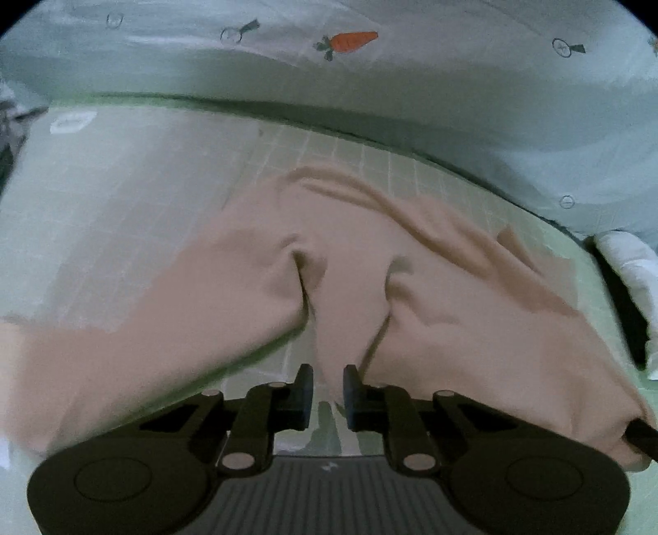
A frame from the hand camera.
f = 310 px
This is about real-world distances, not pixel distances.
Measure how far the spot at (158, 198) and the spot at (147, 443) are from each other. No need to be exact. I'd say 30cm.
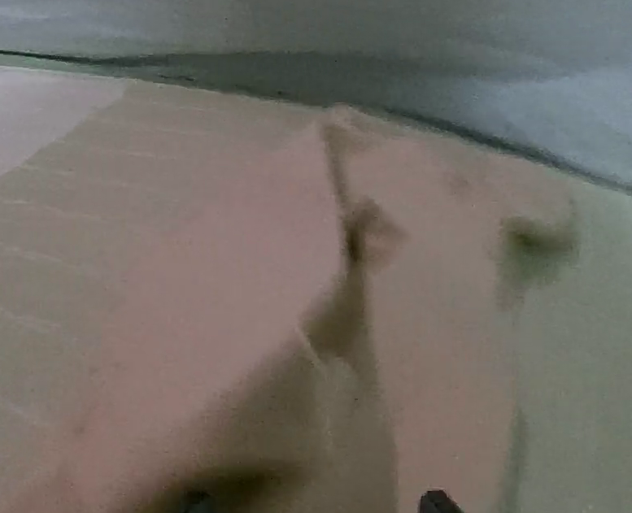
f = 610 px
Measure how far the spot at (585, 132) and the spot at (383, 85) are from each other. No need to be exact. I'd say 18cm.
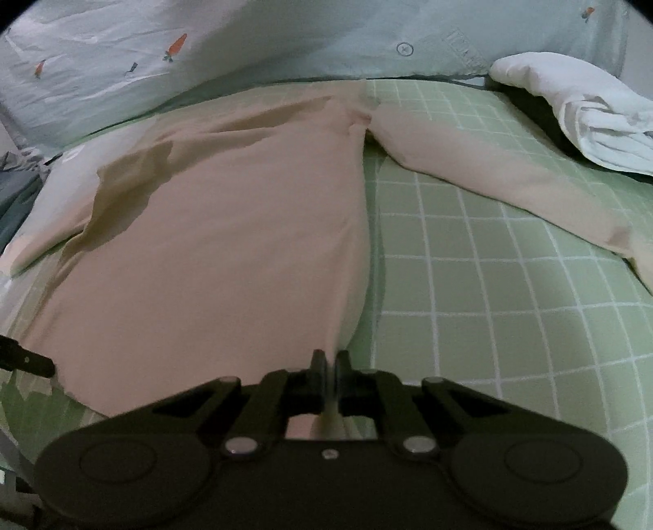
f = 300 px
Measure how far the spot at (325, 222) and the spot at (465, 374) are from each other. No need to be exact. I'd say 14cm.
